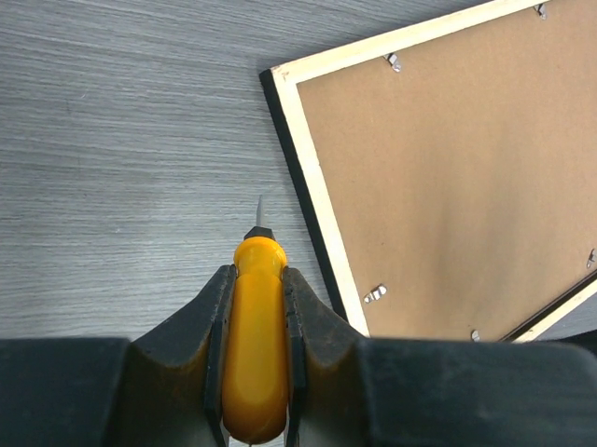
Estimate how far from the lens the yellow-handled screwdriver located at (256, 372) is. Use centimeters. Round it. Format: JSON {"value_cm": 9}
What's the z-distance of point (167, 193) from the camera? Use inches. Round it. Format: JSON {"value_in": 10}
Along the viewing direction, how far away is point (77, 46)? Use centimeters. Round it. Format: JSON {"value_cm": 23}
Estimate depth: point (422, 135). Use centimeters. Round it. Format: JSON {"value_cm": 36}
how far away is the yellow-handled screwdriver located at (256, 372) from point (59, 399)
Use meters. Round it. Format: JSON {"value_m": 0.06}
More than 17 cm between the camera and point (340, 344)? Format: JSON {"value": false}
